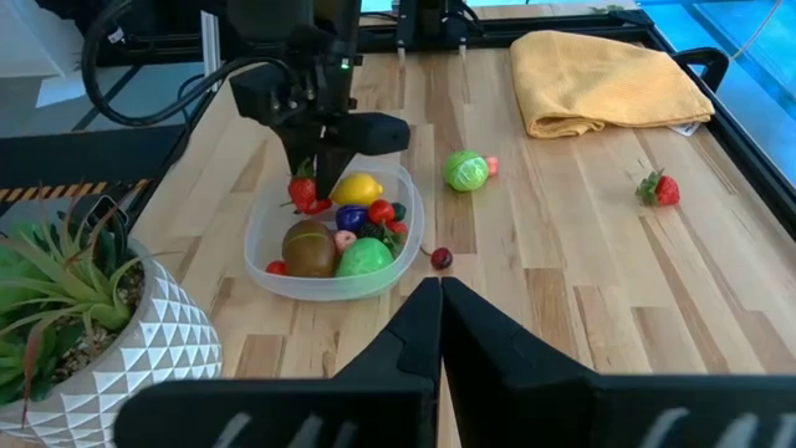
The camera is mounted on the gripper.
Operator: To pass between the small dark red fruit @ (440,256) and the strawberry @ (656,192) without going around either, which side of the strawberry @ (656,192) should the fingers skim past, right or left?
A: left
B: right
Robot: A
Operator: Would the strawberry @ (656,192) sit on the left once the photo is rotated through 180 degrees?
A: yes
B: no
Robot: A
